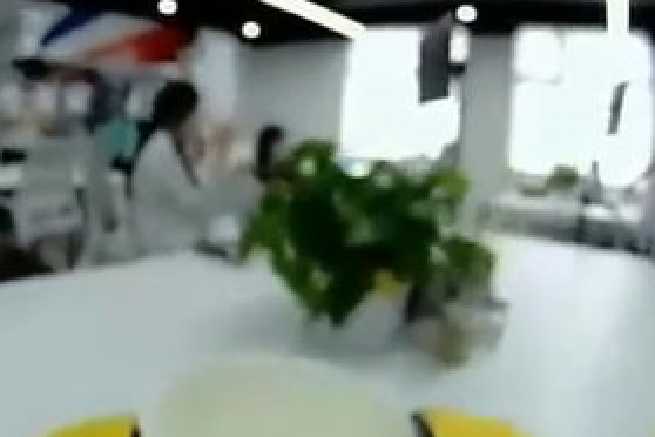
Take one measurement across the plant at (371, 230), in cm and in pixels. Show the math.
Physical span ~ 22.4 cm
Endpoints: (354, 311), (386, 164)
Span in pixels = sqrt((386 - 354)**2 + (311 - 164)**2) = 150 px
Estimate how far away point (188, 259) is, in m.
1.231
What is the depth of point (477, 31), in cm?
510.9
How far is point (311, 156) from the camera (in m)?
0.771
